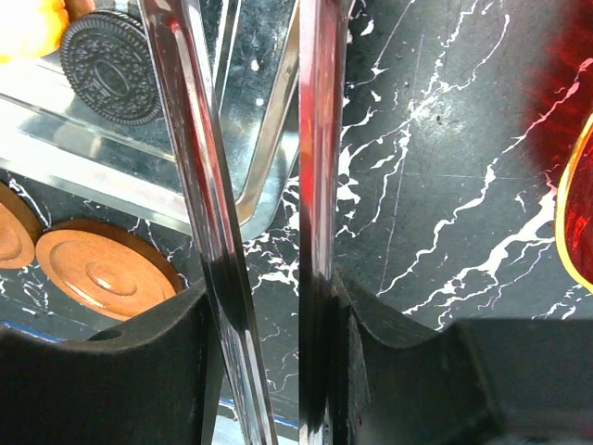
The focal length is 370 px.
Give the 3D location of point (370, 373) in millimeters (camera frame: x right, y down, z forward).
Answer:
(12, 24, 59)

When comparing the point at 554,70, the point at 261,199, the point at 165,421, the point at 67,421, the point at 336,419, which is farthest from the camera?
the point at 261,199

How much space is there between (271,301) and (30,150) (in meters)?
0.177

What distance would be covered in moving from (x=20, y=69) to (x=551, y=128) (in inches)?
9.43

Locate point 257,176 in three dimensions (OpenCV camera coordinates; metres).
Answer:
(-0.021, -0.025, 0.188)

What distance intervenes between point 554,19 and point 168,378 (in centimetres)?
15.8

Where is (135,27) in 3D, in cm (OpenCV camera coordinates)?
(-6.4, -7.8, 14.2)

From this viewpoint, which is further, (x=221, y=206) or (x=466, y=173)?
(x=466, y=173)

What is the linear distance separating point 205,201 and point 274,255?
15.3 cm

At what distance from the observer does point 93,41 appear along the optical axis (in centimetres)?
14.2

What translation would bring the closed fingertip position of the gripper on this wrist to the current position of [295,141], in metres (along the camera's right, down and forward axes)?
(0.007, -0.055, 0.017)

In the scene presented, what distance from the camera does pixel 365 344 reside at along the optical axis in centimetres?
6.4

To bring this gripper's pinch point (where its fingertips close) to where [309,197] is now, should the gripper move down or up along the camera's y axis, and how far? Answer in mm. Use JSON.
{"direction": "up", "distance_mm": 23}

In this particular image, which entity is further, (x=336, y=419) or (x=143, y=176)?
(x=143, y=176)

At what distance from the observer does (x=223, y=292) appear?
0.092m

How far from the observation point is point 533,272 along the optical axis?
202 mm

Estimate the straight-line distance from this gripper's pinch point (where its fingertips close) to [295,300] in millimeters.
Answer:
119

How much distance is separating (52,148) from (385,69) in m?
0.183

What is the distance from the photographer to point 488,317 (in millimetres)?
236

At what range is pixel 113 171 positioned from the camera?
206 mm

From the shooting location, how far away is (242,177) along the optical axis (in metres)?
0.193

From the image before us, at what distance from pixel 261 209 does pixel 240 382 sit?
0.349 feet

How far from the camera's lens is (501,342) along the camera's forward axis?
0.033 m

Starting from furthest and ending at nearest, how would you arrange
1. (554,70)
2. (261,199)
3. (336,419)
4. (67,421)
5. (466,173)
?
(261,199)
(466,173)
(554,70)
(336,419)
(67,421)

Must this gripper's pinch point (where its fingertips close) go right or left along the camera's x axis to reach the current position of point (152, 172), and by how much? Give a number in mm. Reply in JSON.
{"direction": "left", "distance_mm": 72}

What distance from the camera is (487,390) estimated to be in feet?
0.104

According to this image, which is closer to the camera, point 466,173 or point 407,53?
point 407,53
